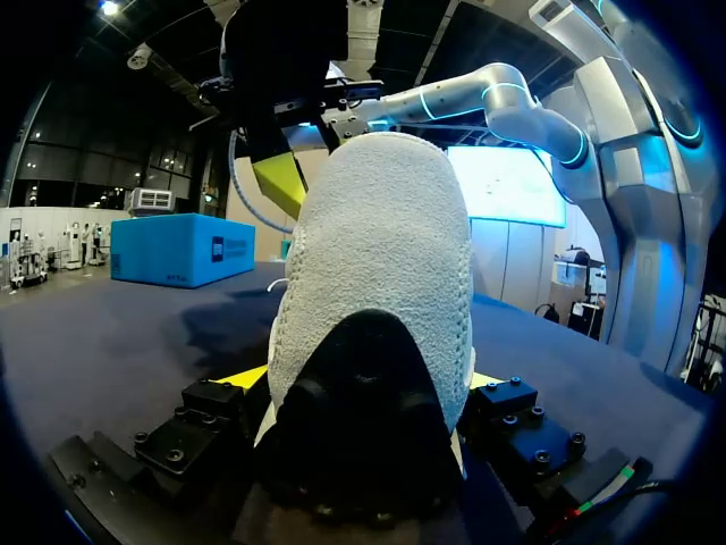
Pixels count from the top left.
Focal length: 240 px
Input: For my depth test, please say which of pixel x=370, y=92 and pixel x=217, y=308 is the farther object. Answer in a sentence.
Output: Of pixel x=370, y=92 and pixel x=217, y=308, the one with the larger depth is pixel x=217, y=308.
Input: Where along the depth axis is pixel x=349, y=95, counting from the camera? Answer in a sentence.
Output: From the lens, pixel x=349, y=95 is about 0.137 m away.
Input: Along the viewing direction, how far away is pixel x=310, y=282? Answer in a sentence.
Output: From the lens, pixel x=310, y=282 is about 0.069 m away.
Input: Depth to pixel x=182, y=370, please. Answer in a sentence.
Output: Pixel x=182, y=370 appears at a camera distance of 0.128 m.
